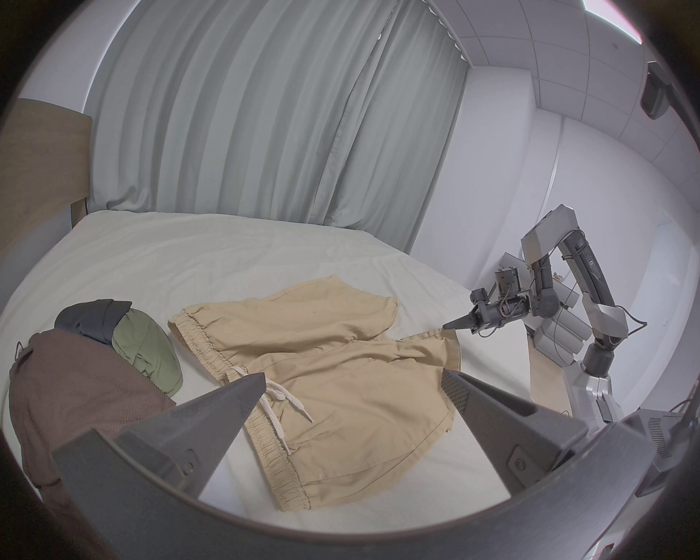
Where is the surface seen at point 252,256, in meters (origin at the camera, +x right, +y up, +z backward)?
(-0.315, 0.076, -0.570)

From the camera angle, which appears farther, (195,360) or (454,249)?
(454,249)

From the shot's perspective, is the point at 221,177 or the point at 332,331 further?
the point at 221,177

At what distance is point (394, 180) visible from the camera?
1.56 m

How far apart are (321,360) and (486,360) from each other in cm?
47.1

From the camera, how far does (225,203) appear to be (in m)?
0.93

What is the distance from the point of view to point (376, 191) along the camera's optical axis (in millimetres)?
1511

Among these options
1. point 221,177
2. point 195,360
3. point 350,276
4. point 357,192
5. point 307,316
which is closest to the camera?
point 195,360

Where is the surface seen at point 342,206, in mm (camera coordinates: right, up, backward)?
(-61, 579, -1425)

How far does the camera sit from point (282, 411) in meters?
0.20

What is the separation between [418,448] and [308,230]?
114.0cm

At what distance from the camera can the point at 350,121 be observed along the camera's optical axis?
103.7 centimetres

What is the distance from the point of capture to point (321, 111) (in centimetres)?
94.0

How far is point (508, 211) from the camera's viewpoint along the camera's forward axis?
1.71m

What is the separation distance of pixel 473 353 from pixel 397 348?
0.866 feet

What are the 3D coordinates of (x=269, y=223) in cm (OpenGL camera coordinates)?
(-46.3, 32.8, -102.0)

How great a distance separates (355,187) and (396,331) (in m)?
1.27

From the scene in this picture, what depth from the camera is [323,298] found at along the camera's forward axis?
1.576 feet

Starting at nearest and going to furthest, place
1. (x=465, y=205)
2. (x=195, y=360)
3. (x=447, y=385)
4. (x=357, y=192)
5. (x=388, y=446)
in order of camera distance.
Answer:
(x=447, y=385) → (x=388, y=446) → (x=195, y=360) → (x=357, y=192) → (x=465, y=205)

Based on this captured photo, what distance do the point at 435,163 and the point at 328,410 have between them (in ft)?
7.50

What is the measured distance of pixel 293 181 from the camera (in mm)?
1131

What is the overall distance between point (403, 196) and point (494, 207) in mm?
1117
